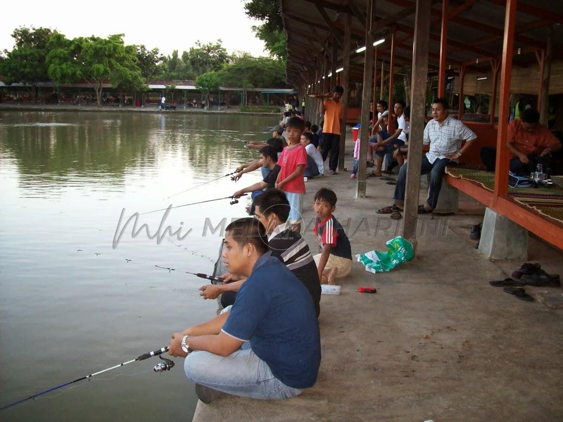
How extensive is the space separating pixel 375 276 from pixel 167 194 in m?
6.91

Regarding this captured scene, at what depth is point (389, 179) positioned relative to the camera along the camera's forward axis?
10938 millimetres

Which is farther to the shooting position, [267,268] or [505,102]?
[505,102]

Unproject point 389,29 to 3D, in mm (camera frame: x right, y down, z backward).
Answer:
(2150, -3625, -12102)

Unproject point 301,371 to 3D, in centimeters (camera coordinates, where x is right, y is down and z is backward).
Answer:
(9, 75, -282)

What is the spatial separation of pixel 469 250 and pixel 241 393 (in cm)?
359

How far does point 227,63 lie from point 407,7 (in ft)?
221

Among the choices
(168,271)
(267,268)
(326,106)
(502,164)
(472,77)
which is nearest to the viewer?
(267,268)

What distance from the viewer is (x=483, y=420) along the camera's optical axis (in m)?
2.82

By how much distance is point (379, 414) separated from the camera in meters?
2.88

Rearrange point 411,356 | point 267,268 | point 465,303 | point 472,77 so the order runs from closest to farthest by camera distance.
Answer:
point 267,268, point 411,356, point 465,303, point 472,77

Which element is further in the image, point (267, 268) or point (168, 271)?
point (168, 271)

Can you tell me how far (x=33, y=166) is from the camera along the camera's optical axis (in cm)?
1510

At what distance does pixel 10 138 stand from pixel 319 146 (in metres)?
14.0

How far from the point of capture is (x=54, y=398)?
408cm

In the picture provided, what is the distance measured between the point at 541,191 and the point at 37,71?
55.9 meters

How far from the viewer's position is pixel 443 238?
638cm

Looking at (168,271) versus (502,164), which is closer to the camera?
(502,164)

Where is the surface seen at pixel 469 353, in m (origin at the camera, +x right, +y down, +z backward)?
(1.10, 0.83, -3.55)

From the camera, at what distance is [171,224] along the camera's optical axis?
901 centimetres

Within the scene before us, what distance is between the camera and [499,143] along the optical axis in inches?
211

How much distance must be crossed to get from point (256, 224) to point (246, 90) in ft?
187

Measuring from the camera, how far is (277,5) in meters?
20.4
